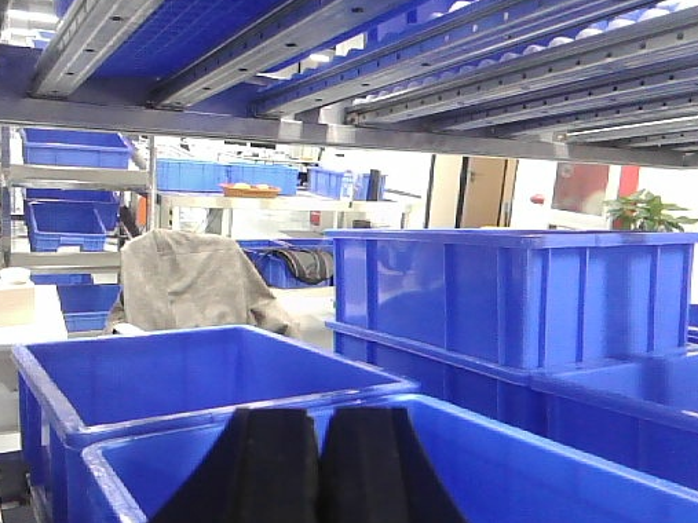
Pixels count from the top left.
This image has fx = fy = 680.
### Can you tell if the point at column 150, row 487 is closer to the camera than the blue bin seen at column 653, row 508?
no

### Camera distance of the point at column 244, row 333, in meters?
0.988 m

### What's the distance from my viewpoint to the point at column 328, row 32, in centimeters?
54.1 cm

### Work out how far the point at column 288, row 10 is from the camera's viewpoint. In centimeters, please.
53.8 cm

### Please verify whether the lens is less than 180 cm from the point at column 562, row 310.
yes

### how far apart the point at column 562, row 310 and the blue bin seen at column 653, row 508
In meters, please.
0.392 m

